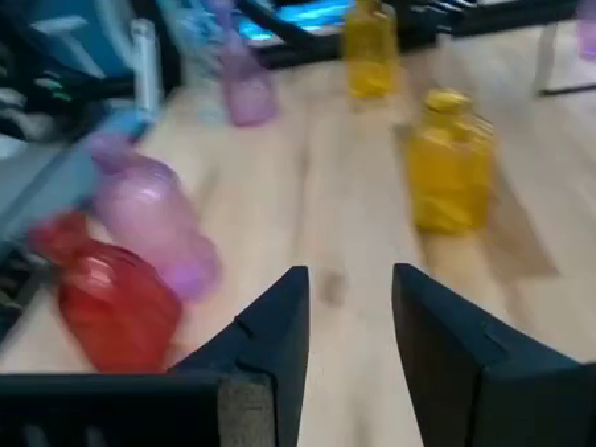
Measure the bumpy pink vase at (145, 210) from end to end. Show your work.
Physical span ≈ 13.2 cm
Opposite edges: (105, 135), (193, 300)
Span in the image = √((193 − 105)² + (300 − 135)²) = 187 px
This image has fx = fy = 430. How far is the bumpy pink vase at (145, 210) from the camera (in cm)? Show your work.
Distance from the camera = focal length × physical span / span in the image = 430 × 13.2 / 187 = 30.4 cm
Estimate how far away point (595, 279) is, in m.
0.273
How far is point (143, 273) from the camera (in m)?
0.277
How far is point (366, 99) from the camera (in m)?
0.532
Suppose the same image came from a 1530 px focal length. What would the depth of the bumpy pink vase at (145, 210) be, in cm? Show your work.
Distance from the camera = focal length × physical span / span in the image = 1530 × 13.2 / 187 = 108.0 cm
